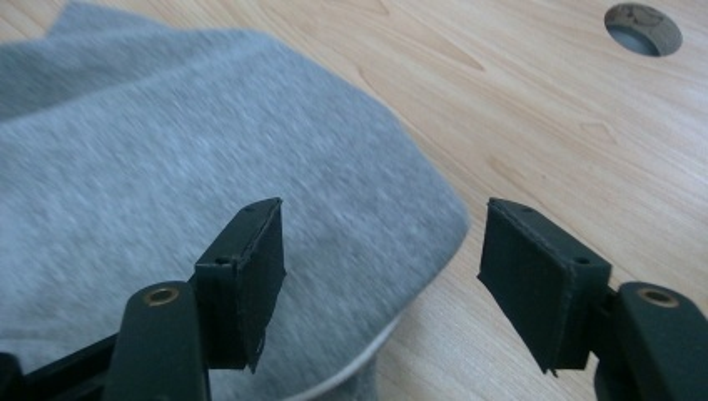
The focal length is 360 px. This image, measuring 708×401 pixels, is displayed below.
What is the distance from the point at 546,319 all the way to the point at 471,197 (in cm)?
11.4

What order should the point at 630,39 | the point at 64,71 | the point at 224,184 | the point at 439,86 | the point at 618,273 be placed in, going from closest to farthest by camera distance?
the point at 224,184, the point at 64,71, the point at 618,273, the point at 439,86, the point at 630,39

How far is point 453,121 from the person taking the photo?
0.202 m

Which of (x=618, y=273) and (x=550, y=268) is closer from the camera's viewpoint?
(x=550, y=268)

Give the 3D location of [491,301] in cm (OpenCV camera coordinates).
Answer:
(6.2, 4.5, 16.2)

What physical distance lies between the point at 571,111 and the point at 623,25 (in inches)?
3.68

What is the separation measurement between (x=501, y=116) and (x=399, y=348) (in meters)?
0.138

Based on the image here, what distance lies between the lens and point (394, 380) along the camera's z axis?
0.484 ft

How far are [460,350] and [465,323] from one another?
0.011m

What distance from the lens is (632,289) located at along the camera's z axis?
0.210ft

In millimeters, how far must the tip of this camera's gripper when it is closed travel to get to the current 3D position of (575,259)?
55

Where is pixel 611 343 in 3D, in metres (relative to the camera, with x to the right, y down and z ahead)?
(0.045, 0.025, 0.063)

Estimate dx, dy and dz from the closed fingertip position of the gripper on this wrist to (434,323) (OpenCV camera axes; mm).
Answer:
(27, 47, 45)

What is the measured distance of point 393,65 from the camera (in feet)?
0.709

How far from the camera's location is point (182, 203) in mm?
111

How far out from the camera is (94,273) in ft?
0.313

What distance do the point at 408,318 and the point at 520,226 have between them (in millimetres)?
88

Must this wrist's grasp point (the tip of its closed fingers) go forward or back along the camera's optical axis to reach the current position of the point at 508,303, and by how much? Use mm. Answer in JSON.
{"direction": "back", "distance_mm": 24}

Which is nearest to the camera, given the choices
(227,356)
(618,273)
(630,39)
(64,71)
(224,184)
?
(227,356)

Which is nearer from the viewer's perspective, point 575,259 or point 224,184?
point 575,259

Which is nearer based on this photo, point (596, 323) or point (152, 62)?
point (596, 323)

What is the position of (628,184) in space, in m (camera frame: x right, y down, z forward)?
(0.145, -0.008, 0.190)

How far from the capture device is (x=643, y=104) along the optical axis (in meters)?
0.213

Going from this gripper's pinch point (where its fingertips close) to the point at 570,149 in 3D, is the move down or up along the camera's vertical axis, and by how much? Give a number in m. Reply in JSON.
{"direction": "up", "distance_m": 0.034}

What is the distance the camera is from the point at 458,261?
0.169 metres

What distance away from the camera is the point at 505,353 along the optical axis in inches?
6.04
